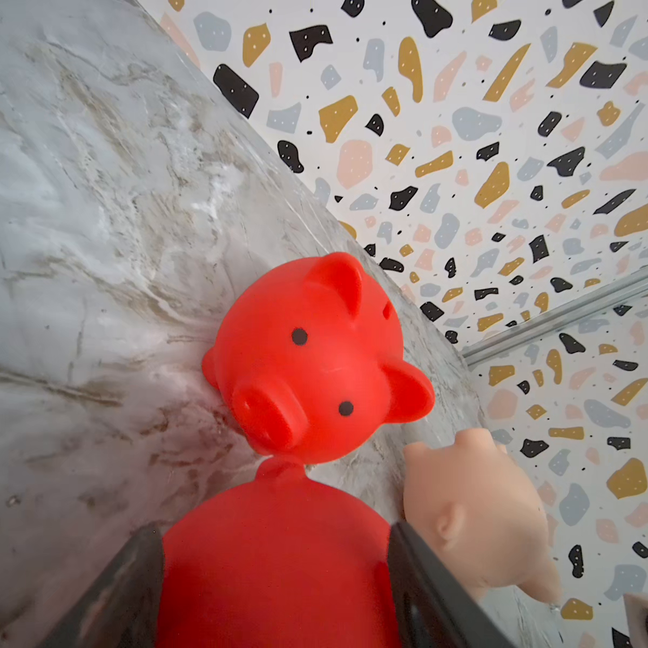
side-to-side offset of the peach-pink piggy bank at x=474, y=509 from fingertips
I need it in cm. 14.0 centimeters right
side-to-side offset of the red piggy bank at x=304, y=365 from fingertips
I need it in cm. 1.1 centimeters right
vertical offset of the red piggy bank at x=304, y=365 from the tool axis in the gripper's own frame (cm)? 0.5 centimeters up
